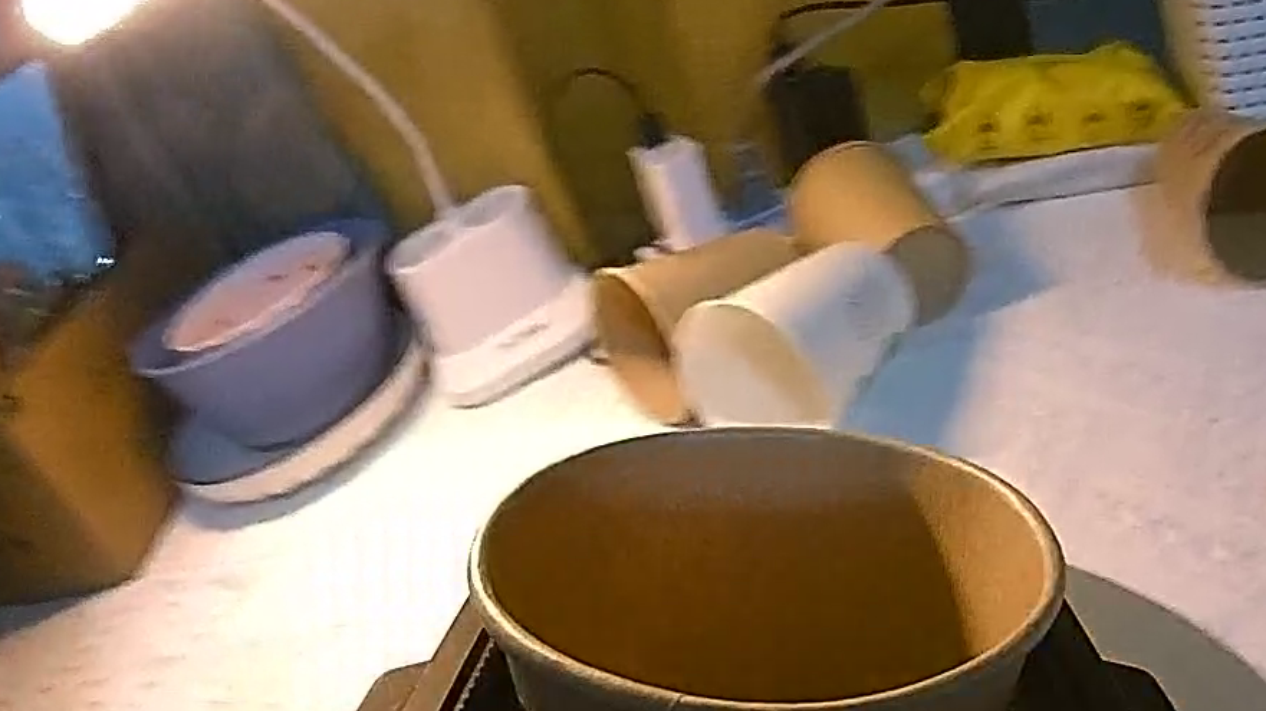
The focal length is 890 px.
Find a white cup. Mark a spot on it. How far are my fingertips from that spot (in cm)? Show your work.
Where the fingertips would meet: pixel (770, 592), depth ~ 12.9 cm
White cup: pixel (778, 352), depth ~ 31.7 cm
Ahead = object depth - fingertip depth = 31.7 - 12.9 = 18.8 cm
Right of the fingertips ~ 0.4 cm
Down from the fingertips ~ -3.5 cm
Distance = sqrt(ahead**2 + right**2 + down**2) = sqrt(18.8**2 + 0.4**2 + (-3.5)**2) = 19.1 cm
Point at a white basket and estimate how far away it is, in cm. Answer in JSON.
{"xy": [1258, 35], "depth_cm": 37.4}
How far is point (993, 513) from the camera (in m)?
0.113
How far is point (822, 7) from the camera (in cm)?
42.6
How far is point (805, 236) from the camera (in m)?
0.408
